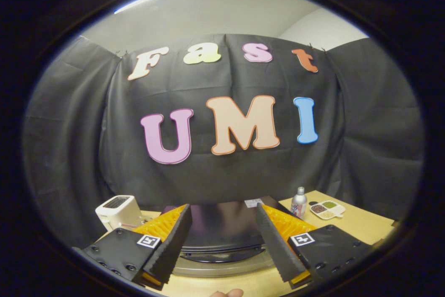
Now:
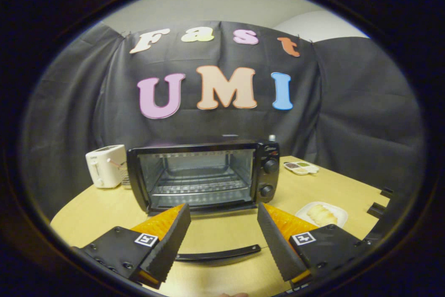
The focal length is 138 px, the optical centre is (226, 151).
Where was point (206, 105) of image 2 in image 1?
[221, 150]
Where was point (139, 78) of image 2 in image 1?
[141, 113]
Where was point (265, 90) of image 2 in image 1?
[288, 121]
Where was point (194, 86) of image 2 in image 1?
[206, 124]
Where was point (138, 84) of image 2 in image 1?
[142, 122]
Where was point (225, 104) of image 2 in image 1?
[244, 147]
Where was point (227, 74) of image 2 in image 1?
[242, 107]
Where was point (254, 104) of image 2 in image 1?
[277, 142]
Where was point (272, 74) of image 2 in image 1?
[294, 100]
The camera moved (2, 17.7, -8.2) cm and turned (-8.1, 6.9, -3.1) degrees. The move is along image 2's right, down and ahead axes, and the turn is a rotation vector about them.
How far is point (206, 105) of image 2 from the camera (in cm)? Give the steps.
Match in image 1: (221, 150)
Lens distortion: too large to triangulate
Estimated depth ≈ 71.7 cm
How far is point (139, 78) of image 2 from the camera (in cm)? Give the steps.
Match in image 1: (141, 113)
Lens distortion: too large to triangulate
Estimated depth ≈ 60.3 cm
